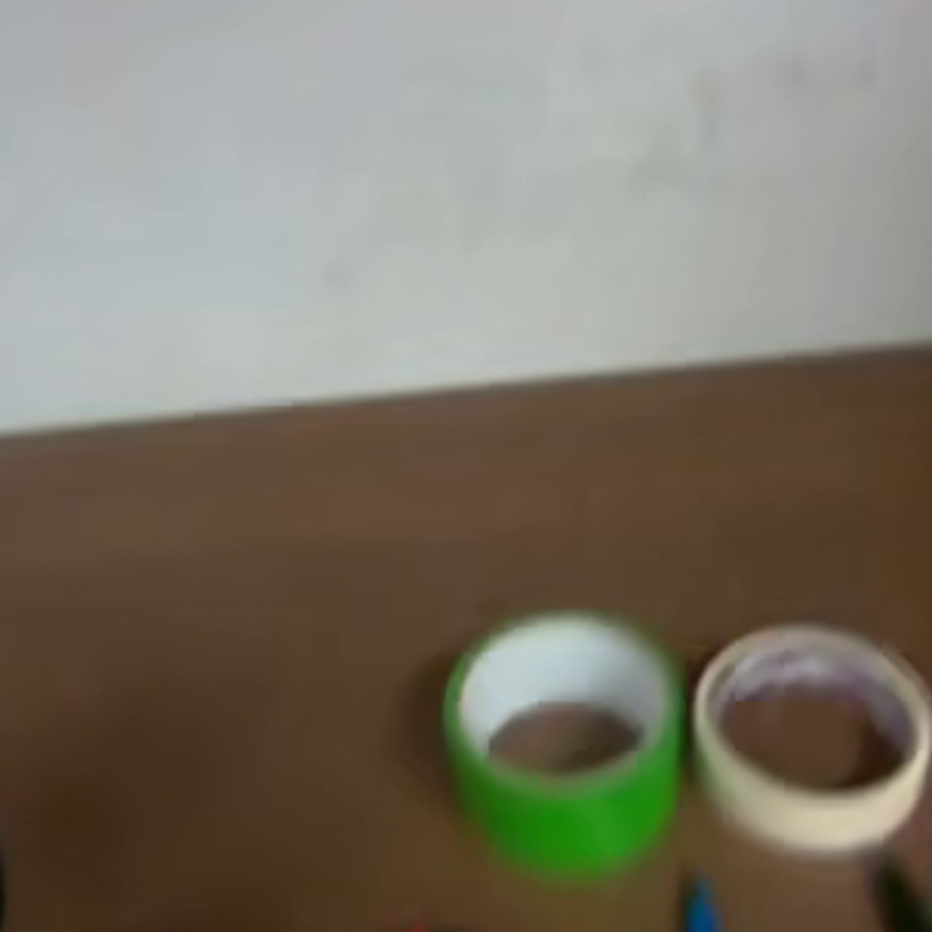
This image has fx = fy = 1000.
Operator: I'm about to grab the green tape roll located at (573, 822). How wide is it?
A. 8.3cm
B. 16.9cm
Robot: A
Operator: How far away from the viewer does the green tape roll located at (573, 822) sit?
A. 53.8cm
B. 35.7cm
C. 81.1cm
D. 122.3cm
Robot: B
